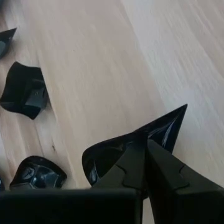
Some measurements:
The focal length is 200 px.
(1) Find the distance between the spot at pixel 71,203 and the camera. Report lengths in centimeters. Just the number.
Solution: 3.6
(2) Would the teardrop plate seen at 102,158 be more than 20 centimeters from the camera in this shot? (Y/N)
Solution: N
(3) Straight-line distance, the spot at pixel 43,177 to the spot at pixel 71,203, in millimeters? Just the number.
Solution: 337
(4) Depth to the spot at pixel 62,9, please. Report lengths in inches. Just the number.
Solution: 8.8
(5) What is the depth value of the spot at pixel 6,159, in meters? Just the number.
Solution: 0.399
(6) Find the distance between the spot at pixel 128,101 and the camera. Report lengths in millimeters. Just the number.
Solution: 190
